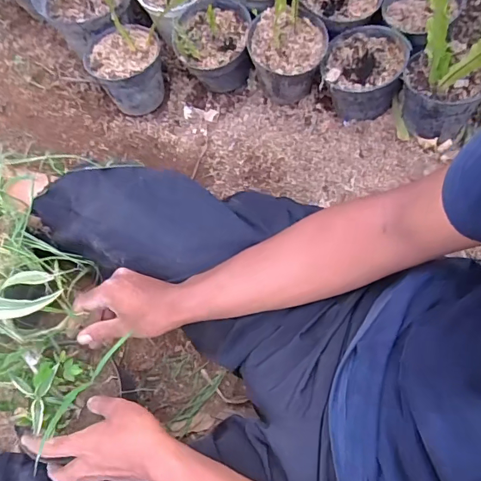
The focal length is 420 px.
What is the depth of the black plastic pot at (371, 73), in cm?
70.2
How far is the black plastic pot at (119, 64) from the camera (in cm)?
75.1
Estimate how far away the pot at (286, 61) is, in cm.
71.3
